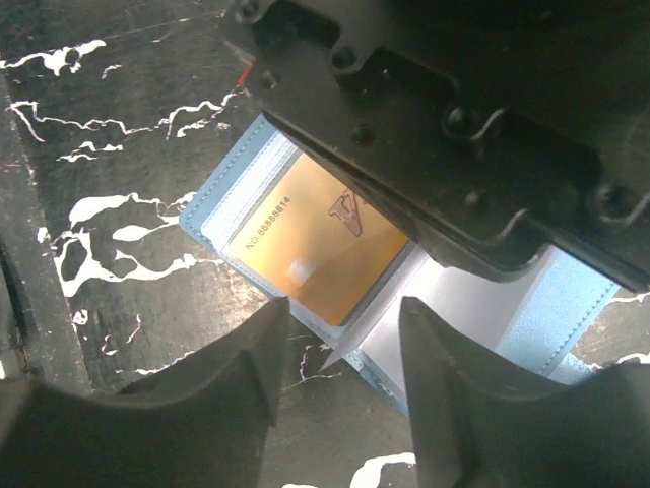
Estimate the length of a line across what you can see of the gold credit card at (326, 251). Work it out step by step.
Physical size ~ 5.3 cm
Edge pixels: (263, 200), (370, 286)
Size in the image = sqrt((370 - 263)**2 + (286 - 200)**2) = 137 px
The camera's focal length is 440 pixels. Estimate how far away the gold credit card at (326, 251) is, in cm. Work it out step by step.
Depth = focal length * physical size / size in the image = 440 * 5.3 / 137 = 17.0 cm
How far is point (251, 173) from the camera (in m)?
0.185
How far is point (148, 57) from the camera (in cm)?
18.5
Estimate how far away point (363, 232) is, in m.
0.171
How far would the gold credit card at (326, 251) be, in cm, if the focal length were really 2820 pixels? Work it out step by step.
Depth = focal length * physical size / size in the image = 2820 * 5.3 / 137 = 109.1 cm
